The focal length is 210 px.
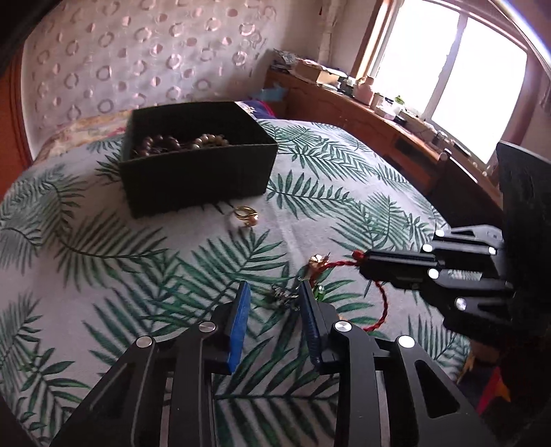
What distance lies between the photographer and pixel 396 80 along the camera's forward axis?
1263mm

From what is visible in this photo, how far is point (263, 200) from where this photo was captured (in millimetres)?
203

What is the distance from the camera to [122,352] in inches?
3.47

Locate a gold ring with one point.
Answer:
(245, 215)

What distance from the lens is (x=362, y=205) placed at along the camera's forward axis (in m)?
0.24

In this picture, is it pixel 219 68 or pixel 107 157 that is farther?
pixel 219 68

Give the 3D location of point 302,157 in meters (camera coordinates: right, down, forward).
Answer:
(0.038, -0.109, 0.284)

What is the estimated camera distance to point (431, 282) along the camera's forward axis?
3.81 inches

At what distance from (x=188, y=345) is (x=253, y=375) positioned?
61mm

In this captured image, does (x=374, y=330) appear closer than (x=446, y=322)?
No

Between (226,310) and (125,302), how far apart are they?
79 millimetres

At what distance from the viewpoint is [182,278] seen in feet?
0.44

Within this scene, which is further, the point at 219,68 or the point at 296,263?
the point at 219,68

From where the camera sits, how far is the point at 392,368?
0.193 feet

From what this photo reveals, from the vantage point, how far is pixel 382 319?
14.6cm

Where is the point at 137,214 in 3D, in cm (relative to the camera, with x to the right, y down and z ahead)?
(-11.4, -1.7, 14.9)

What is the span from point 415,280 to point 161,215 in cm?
19.6

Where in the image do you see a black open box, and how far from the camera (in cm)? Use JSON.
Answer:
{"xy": [193, 172], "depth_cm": 14.9}

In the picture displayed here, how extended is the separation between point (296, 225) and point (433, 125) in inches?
69.42
